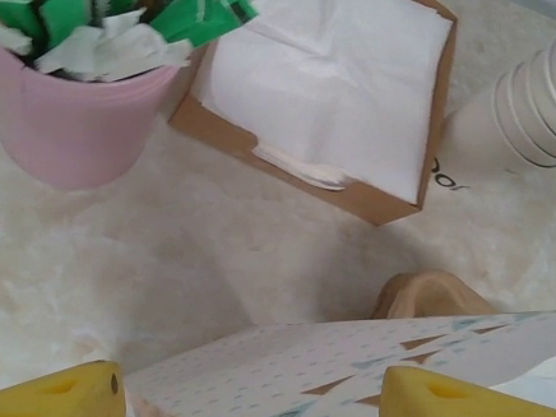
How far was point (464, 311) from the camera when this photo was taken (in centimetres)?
38.3

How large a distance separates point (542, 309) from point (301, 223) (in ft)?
0.899

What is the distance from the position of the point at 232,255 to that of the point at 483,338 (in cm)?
25.1

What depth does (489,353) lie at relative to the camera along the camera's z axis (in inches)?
5.66

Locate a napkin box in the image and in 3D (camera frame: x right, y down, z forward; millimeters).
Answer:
[328, 74], at (41, -109, 411)

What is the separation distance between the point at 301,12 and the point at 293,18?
11 millimetres

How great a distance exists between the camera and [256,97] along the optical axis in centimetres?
37.0

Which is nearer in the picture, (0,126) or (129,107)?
(129,107)

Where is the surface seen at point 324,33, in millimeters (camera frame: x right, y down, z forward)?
(39, -146, 421)

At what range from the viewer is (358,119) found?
41.1 centimetres

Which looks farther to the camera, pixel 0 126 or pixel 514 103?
pixel 514 103

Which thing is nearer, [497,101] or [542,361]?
[542,361]

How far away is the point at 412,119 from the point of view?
17.31 inches

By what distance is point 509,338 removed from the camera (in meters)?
0.152

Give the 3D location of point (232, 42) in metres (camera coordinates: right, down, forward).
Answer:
(-0.034, -0.123, 0.370)

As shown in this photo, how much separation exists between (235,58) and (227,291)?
17.4 centimetres

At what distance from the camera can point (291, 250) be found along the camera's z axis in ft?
1.351

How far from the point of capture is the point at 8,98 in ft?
0.799
